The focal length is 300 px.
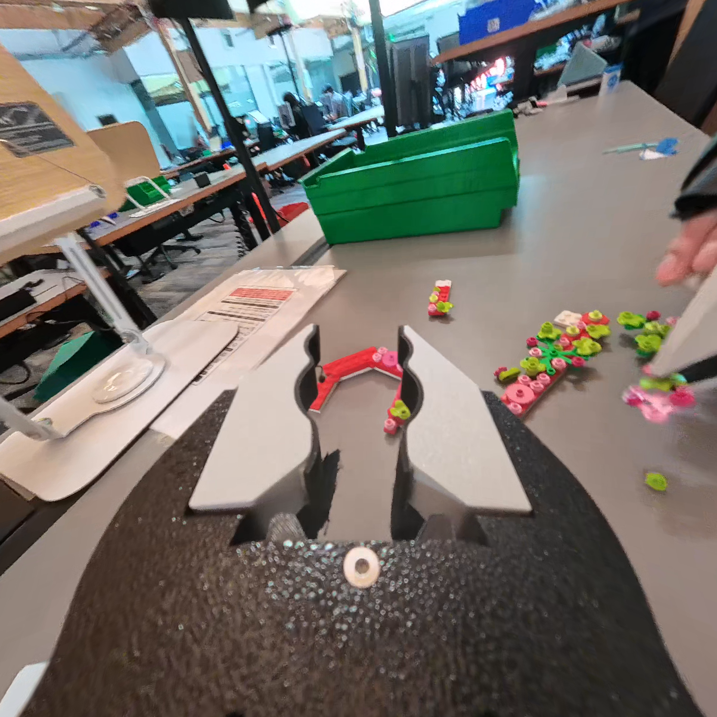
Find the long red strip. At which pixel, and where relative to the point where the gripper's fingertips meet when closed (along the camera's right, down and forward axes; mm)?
(543, 368), offset (124, 22, 50)

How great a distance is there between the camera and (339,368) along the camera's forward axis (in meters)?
0.252

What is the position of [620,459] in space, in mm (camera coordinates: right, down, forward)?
(142, 55, 163)

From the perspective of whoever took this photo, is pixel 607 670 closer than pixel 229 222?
Yes

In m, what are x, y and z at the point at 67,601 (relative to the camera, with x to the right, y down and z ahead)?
(-0.172, 0.143, 0.177)

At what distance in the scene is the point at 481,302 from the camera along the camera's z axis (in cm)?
29.3

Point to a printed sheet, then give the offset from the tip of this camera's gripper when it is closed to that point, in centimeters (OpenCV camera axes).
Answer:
(264, 302), offset (-12.7, -6.0, 25.2)

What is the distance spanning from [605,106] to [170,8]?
1.141 m

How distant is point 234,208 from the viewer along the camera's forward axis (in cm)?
214.4

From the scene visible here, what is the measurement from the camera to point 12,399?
5.983 ft

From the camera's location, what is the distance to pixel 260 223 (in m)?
2.454

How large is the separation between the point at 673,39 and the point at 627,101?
848 mm

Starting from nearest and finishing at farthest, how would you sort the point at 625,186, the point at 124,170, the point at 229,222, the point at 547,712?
the point at 547,712 → the point at 625,186 → the point at 124,170 → the point at 229,222

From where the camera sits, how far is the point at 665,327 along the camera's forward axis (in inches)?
7.96

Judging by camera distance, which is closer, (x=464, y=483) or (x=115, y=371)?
(x=464, y=483)

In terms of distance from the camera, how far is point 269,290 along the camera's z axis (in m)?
0.429

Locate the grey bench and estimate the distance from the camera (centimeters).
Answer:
(582,232), 34.5 centimeters

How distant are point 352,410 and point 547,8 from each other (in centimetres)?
196.2

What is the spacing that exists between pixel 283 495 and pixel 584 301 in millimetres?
297

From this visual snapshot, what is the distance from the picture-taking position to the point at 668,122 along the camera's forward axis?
642mm
